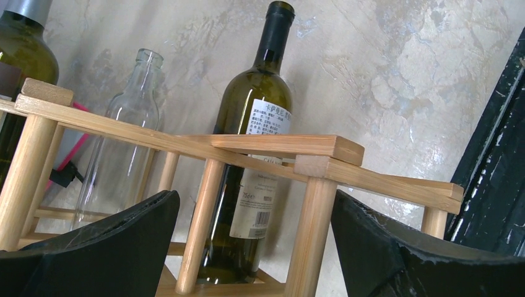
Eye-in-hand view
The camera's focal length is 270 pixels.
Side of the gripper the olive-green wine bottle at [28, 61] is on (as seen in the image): left
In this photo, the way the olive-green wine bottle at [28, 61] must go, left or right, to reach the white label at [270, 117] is right.
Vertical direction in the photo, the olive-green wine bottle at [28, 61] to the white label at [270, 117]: down.
